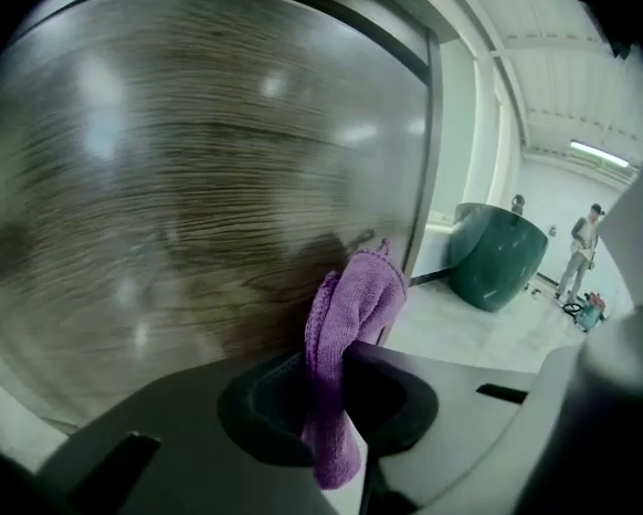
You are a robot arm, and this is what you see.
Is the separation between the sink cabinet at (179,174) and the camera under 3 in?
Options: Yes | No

Yes

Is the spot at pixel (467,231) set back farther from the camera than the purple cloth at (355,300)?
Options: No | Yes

Yes

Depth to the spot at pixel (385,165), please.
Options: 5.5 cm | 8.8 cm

8.8 cm

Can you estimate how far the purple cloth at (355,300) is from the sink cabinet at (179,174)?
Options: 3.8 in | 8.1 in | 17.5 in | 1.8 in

3.8 in

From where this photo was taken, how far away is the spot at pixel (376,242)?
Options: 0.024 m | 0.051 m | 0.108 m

0.108 m

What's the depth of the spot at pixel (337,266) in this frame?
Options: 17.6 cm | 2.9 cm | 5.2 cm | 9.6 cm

9.6 cm

